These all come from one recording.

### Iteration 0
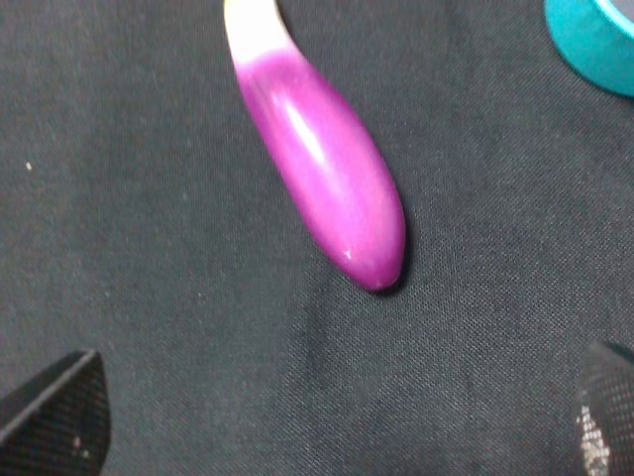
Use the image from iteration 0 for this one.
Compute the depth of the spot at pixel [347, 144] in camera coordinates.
approx. 29.4 cm

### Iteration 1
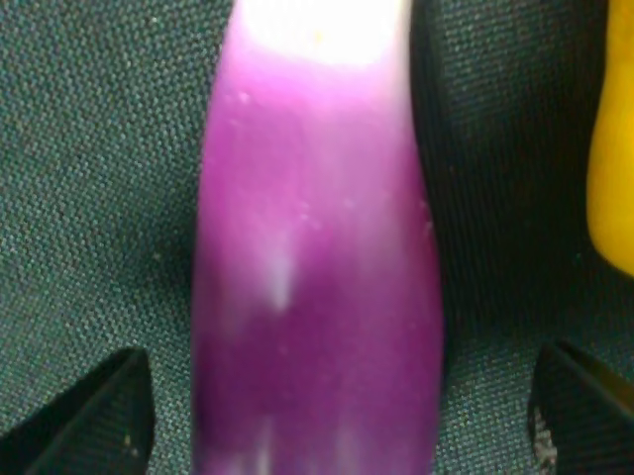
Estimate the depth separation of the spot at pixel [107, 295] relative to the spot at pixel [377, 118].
approx. 3.5 cm
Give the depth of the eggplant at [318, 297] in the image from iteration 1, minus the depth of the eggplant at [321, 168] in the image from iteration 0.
-19.2 cm
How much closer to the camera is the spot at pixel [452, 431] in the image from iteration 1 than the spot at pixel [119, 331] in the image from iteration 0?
16.8 cm
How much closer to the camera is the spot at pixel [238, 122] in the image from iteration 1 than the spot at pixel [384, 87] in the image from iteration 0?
23.0 cm
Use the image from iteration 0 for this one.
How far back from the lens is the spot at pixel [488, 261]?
approx. 31.4 cm
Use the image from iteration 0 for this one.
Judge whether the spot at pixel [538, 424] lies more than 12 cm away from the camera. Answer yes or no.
yes
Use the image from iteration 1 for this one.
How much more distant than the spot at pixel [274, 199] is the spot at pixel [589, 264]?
approx. 4.5 cm
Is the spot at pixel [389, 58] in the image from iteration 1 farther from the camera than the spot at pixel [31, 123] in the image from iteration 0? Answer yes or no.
no
